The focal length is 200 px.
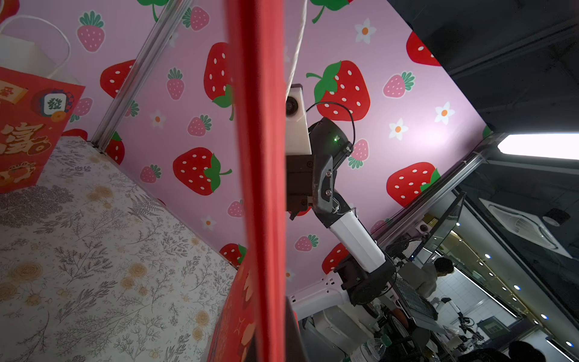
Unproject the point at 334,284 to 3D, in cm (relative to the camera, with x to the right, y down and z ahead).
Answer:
(12.2, 21.2, 47.4)

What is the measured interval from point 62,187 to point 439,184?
108.6 cm

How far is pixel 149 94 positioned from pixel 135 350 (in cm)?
69.4

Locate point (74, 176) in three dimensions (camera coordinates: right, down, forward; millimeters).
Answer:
(-580, -29, 563)

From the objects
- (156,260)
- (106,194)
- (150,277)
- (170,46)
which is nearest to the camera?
(150,277)

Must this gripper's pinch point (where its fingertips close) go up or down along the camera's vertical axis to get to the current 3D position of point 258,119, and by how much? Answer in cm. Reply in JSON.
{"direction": "up", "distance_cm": 6.6}

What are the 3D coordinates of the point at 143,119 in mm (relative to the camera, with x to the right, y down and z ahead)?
(-496, -227, 720)

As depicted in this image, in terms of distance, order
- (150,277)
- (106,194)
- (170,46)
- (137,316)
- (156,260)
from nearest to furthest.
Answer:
1. (137,316)
2. (150,277)
3. (156,260)
4. (106,194)
5. (170,46)

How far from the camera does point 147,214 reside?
0.649m

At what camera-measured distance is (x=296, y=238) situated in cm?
76.3

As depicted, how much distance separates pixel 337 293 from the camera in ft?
1.517

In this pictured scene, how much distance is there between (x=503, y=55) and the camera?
171.5cm

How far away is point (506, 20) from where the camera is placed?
171.6cm

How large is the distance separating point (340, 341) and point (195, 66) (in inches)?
43.62

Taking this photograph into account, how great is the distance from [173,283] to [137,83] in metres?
0.614

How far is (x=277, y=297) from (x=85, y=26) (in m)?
0.756

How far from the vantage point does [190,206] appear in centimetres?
77.4

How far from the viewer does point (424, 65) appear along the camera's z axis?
59.2 centimetres

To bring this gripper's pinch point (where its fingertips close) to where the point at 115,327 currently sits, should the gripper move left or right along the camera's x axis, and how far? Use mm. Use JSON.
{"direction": "left", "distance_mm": 326}

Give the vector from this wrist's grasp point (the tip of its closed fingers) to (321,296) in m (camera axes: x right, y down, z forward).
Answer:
(0.088, 0.182, 0.368)

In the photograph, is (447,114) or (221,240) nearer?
(447,114)

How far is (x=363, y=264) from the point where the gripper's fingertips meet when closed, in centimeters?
39.3

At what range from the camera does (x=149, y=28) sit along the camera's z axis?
2.029 feet

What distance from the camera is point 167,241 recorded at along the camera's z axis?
62.4 centimetres

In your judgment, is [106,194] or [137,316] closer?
[137,316]

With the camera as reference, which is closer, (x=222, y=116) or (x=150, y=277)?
(x=150, y=277)

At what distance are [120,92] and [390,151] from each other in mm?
917
